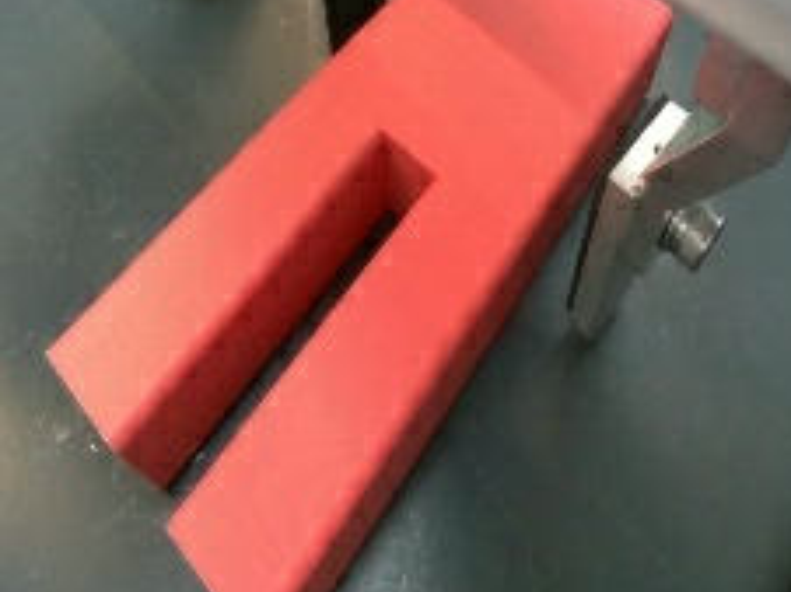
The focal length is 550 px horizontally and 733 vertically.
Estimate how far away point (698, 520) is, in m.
0.12
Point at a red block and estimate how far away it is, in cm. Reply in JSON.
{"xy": [484, 103], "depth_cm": 13.4}
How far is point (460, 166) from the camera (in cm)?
12.6
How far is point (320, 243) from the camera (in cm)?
12.8
